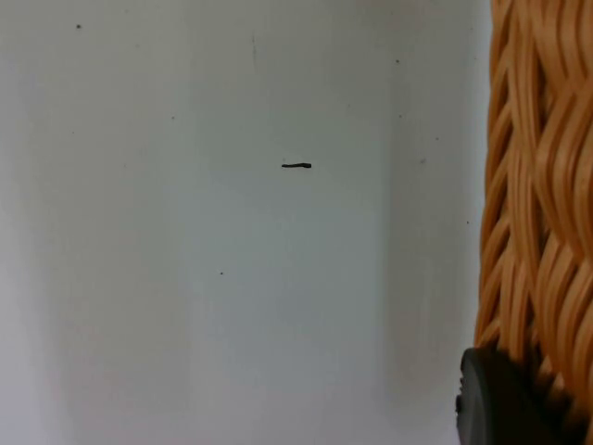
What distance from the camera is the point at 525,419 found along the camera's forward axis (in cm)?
9.3

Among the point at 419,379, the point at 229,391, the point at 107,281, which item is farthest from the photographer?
the point at 419,379

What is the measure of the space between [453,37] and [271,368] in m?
0.176

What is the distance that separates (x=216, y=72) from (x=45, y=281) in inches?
3.98

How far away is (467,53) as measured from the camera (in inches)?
10.72

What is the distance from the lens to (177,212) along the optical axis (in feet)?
0.746

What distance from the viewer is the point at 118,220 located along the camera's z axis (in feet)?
0.715

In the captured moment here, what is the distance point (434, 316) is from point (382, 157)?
9.7 cm

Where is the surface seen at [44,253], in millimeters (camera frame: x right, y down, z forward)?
(-93, 8, 209)

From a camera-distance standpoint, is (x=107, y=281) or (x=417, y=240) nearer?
(x=107, y=281)

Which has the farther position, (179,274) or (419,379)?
(419,379)

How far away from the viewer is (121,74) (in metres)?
0.206

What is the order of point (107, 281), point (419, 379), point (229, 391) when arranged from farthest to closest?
point (419, 379) > point (229, 391) > point (107, 281)

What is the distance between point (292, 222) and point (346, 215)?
0.090ft

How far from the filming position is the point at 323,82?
0.241 m

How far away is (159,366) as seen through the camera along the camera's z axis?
241 millimetres

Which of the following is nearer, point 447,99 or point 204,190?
point 204,190

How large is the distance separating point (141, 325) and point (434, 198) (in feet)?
0.499

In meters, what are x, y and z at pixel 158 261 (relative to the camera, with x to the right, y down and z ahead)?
(-0.057, 0.012, 0.229)

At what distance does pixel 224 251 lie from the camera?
0.241 m

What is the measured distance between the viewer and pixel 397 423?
31.3cm

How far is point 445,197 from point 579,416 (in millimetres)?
203

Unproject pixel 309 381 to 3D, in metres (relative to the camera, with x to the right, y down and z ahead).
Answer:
(0.005, 0.073, 0.279)
